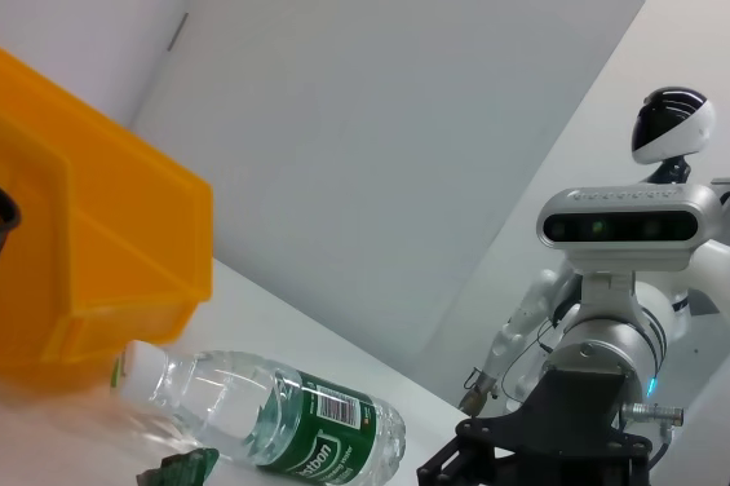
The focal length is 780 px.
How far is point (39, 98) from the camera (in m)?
0.516
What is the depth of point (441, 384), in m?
2.698
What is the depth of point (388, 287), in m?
0.847
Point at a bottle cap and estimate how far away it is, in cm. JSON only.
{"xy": [141, 365], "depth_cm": 41.1}
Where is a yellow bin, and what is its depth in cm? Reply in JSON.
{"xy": [104, 265], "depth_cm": 50.4}
